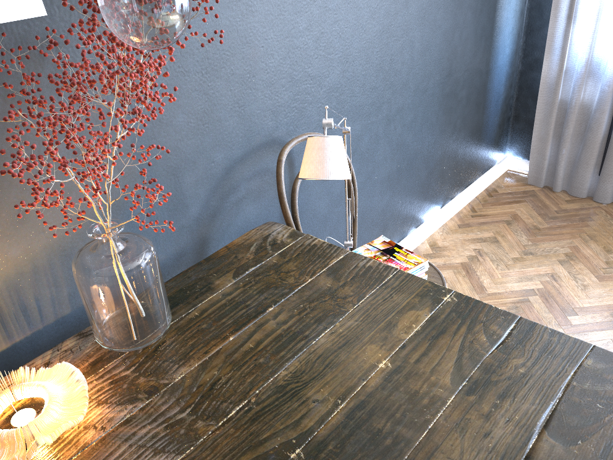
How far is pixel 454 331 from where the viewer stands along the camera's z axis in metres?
1.24

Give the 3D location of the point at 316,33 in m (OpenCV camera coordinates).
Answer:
(0.03, -0.66, 1.85)

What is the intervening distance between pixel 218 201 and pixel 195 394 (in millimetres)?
741

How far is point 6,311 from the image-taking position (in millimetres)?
1295

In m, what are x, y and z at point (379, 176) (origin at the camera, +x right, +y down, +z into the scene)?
(0.32, -0.24, 2.44)

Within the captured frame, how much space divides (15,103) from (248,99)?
70 cm

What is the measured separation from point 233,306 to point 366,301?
330 mm

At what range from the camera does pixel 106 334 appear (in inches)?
47.1

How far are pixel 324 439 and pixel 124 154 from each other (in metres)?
0.87

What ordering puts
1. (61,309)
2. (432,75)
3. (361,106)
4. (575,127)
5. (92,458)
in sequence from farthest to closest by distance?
1. (575,127)
2. (432,75)
3. (361,106)
4. (61,309)
5. (92,458)

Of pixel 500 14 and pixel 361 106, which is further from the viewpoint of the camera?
pixel 500 14

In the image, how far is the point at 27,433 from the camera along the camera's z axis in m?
1.00

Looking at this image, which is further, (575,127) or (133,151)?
(575,127)

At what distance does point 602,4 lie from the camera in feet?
9.00

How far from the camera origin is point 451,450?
0.97 meters

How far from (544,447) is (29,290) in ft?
3.86

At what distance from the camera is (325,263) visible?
4.94 ft

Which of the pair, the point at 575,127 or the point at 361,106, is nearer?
the point at 361,106

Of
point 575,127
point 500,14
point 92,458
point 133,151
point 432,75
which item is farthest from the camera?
point 575,127

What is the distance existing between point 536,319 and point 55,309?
1876mm

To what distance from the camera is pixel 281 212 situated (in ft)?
6.51

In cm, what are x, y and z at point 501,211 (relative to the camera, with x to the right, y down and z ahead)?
(111, -11, 313)

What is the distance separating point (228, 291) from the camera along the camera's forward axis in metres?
1.42
